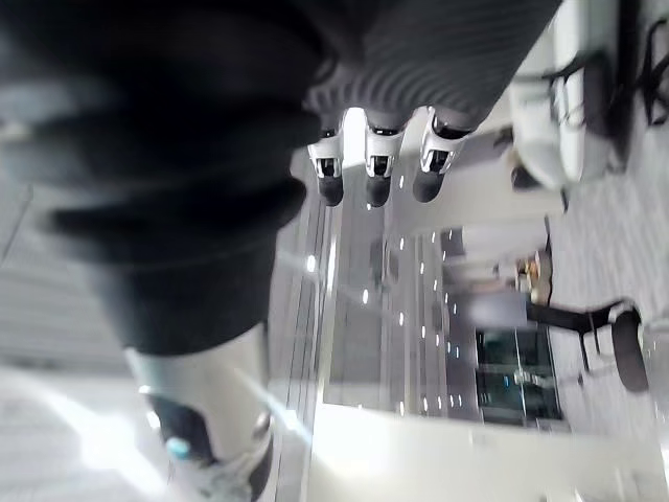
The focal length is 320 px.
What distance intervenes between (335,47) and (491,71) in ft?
0.129

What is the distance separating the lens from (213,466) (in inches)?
3.28

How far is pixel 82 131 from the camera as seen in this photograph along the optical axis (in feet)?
0.141

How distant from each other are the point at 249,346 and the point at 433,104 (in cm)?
7.6

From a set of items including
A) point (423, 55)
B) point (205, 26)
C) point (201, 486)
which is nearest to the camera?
point (205, 26)

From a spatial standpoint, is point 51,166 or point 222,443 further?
point 222,443

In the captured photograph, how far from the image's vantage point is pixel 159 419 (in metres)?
0.076

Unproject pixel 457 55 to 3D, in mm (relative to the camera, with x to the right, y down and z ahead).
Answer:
(27, -42, 65)

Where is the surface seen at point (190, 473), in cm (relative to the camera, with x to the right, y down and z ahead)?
(-3.6, 5.7, 8.4)

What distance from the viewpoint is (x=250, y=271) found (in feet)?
0.208

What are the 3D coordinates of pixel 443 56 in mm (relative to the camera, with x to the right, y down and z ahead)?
(24, -42, 65)

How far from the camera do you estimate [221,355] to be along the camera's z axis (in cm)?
6.9

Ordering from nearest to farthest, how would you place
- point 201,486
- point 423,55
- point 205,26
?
point 205,26
point 423,55
point 201,486

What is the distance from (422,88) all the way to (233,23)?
47mm

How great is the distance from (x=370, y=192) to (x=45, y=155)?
0.144 metres

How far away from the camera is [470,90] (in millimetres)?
76

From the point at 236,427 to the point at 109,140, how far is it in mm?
70

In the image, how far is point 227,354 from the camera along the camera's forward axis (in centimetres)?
7.0

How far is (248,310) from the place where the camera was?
68 mm

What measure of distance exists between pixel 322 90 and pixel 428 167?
9.8 centimetres

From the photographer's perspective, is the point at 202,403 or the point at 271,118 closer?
the point at 271,118

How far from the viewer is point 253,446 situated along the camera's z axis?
0.087 metres

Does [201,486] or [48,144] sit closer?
[48,144]
